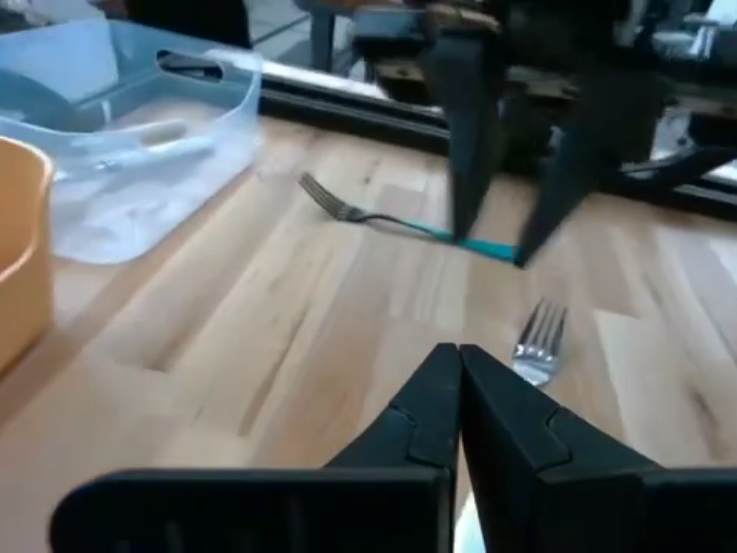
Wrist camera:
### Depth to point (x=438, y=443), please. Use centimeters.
6.2 cm.

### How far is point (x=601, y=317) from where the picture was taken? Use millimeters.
314 mm.

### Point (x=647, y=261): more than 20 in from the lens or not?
No.

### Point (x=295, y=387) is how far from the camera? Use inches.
9.5 in.

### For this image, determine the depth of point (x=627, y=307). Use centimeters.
32.6 cm.

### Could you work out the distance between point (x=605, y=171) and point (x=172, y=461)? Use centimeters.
21.2 cm.

